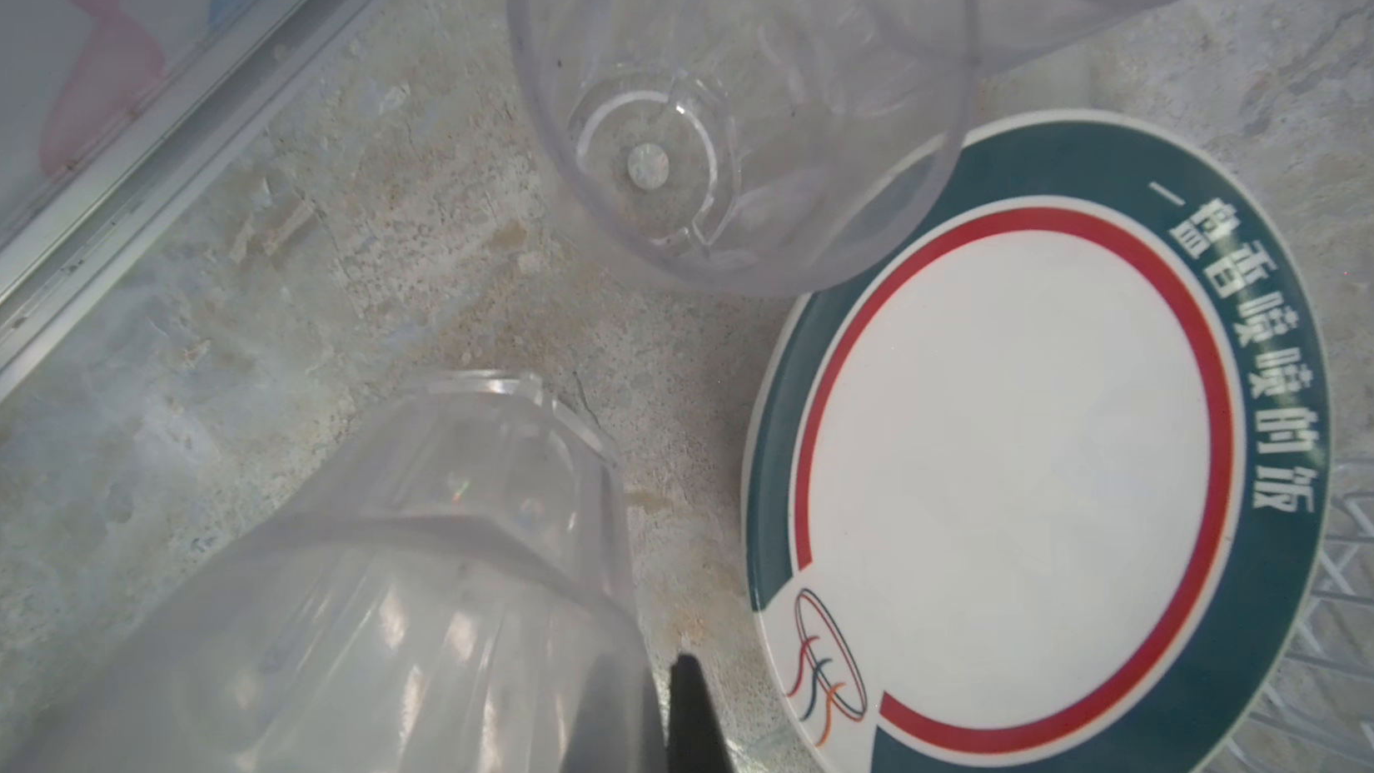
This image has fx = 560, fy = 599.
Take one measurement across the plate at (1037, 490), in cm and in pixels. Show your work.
True size ≈ 19.7 cm
Edges: (797, 728), (1288, 256)
Size in pixels = √((1288 − 797)² + (728 − 256)²) = 681 px
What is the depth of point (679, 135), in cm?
18.1
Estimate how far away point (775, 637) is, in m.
0.142
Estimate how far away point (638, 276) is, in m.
0.180
